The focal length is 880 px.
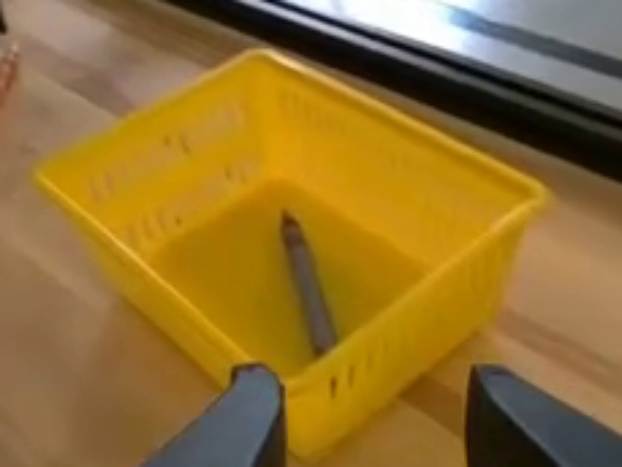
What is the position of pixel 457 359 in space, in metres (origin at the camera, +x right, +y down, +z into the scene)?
(0.051, 0.044, 0.304)

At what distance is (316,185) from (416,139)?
71 millimetres

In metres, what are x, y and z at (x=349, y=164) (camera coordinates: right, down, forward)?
(0.015, -0.027, 0.349)

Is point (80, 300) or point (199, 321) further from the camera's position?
point (80, 300)

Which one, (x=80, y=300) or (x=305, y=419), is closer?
(x=305, y=419)

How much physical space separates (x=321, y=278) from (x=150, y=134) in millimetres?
88

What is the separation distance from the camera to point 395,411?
0.291 metres

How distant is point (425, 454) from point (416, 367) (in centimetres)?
2.9

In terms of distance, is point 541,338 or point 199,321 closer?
point 199,321

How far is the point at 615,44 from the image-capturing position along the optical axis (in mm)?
2066

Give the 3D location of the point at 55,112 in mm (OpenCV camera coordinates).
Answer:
(-135, -64, 466)

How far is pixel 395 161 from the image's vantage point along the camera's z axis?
12.83 inches

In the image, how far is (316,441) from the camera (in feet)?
0.880

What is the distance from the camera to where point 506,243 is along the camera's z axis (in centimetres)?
27.8

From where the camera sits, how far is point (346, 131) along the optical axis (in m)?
0.340

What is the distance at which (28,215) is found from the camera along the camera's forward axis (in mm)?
400

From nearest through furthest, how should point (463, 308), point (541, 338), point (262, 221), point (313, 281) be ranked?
point (463, 308) < point (541, 338) < point (313, 281) < point (262, 221)

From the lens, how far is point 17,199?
41.0 centimetres

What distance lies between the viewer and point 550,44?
208.9 cm

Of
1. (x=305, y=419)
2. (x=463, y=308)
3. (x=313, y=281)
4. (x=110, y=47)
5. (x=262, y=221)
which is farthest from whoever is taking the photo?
(x=110, y=47)

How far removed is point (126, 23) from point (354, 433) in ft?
1.103

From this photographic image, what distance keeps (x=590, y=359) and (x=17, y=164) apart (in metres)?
0.285

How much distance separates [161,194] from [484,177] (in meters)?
0.135
